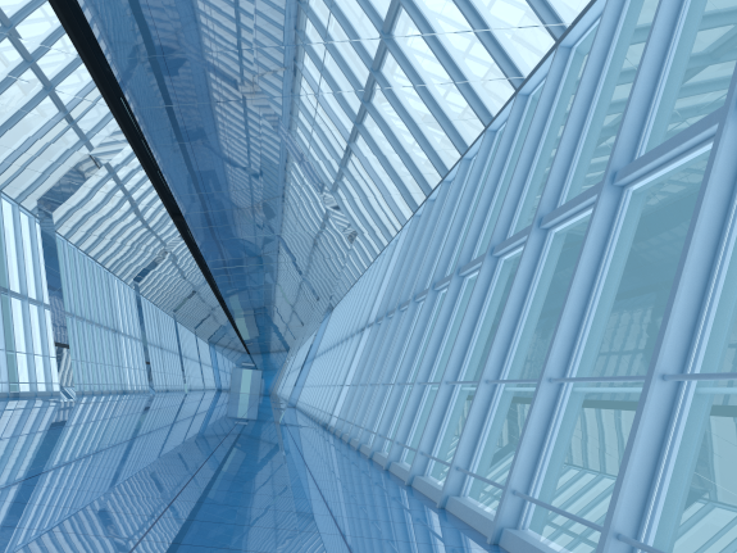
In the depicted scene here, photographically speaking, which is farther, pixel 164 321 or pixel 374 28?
pixel 164 321

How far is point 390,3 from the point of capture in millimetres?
9477

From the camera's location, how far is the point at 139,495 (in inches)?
290

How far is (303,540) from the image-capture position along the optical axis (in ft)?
19.9

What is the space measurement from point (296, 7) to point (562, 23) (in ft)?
9.62

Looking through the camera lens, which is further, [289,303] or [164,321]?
[164,321]

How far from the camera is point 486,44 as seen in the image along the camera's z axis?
1113 cm

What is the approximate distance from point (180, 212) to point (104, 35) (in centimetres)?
1130

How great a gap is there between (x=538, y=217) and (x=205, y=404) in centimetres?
2958

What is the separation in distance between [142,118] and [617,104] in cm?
1907

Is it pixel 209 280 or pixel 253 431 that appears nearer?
pixel 253 431

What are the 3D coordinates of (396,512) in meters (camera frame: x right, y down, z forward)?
(0.19, 1.56, 8.12)

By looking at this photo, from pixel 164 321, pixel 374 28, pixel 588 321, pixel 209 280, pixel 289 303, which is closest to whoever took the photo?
pixel 374 28

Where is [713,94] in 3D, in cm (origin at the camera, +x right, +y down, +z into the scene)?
(1057, -555, 3330)

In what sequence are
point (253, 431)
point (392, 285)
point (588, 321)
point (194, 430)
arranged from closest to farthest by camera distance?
point (194, 430)
point (253, 431)
point (392, 285)
point (588, 321)

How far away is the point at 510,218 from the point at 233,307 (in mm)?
34202

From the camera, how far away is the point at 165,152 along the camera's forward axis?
14691mm

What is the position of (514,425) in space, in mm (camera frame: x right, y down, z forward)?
(2429, 2362, 19394)

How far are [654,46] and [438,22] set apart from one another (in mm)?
3325

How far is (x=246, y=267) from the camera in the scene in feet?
99.9

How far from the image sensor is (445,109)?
13921mm

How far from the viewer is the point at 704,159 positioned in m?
31.5

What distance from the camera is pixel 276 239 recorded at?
25.0 metres
